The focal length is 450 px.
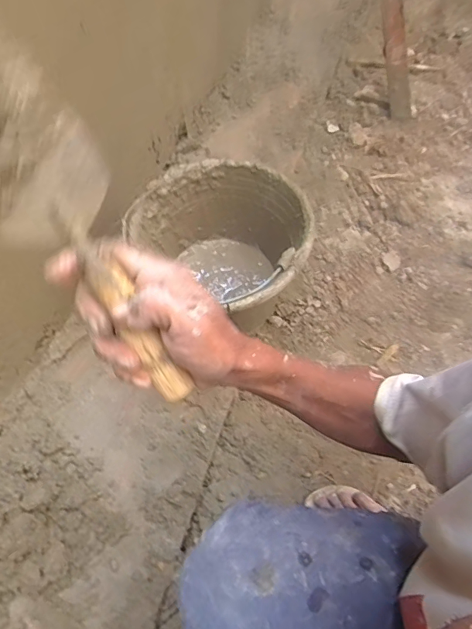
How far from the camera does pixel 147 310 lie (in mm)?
298

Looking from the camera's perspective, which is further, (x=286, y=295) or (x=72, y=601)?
(x=286, y=295)

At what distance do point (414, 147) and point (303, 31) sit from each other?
57.0 centimetres

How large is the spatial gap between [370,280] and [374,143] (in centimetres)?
48.6

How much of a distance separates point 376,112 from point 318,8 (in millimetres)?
434

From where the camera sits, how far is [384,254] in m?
1.010

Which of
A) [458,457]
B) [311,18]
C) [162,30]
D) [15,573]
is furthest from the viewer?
[311,18]

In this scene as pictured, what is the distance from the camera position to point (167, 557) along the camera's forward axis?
667 millimetres

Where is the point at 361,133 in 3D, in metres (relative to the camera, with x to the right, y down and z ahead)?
(0.352, -0.509, 1.266)

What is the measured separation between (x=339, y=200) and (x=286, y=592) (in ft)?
2.977

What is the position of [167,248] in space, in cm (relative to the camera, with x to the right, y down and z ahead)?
(-12.8, -12.5, 84.3)

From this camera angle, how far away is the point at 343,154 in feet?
3.939

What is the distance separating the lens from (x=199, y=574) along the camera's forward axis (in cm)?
37.1

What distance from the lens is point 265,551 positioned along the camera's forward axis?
14.72 inches

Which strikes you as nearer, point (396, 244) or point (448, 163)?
point (396, 244)

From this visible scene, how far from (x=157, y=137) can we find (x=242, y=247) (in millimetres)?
348

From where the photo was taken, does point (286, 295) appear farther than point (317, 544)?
Yes

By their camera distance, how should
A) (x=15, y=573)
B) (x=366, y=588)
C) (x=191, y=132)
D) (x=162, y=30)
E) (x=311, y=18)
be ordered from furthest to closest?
(x=311, y=18)
(x=191, y=132)
(x=162, y=30)
(x=15, y=573)
(x=366, y=588)

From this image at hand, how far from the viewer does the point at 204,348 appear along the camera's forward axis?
30.7cm

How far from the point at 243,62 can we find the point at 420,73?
0.594m

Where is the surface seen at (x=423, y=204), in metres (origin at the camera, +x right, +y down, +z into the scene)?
(0.444, -0.260, 1.066)

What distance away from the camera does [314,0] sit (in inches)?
58.18

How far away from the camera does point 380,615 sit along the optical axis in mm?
380
